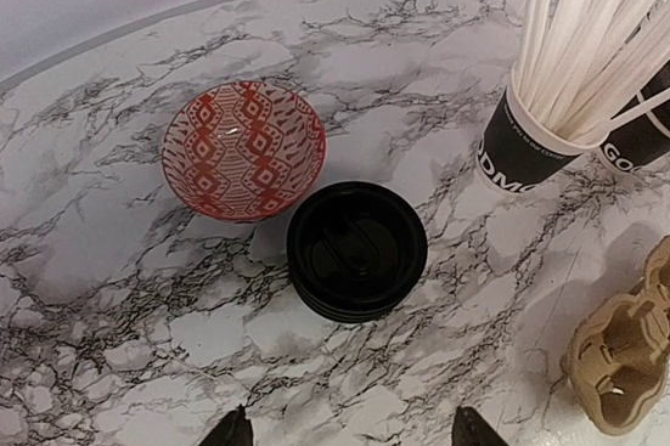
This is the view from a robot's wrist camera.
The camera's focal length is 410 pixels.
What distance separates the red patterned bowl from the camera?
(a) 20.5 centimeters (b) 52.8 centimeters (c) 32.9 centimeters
c
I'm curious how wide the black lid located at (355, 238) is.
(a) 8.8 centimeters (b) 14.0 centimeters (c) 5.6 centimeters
a
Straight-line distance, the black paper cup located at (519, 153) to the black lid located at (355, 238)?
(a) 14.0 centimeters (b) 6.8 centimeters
a
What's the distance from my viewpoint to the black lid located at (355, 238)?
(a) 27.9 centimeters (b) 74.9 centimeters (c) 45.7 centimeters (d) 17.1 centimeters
a
